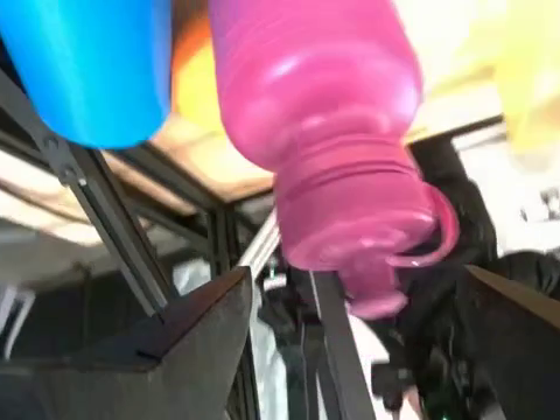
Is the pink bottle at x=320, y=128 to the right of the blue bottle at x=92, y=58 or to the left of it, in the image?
right
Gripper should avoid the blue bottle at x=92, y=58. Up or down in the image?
down
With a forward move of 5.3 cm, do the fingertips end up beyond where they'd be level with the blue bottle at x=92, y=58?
nope
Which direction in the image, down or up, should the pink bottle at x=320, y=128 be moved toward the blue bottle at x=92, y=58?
up
